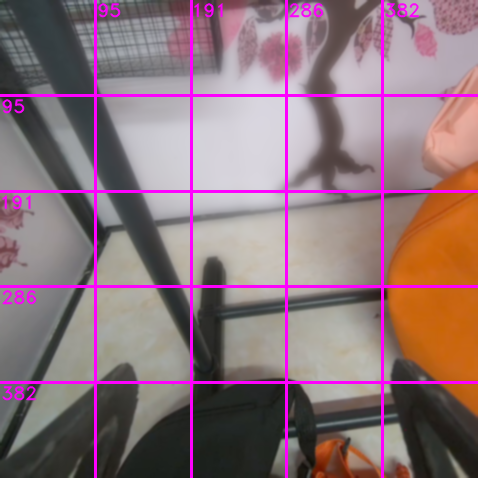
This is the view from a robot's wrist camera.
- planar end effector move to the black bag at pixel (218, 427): 4.7 cm left; 23.2 cm down.
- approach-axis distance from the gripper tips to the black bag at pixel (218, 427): 11.1 cm.
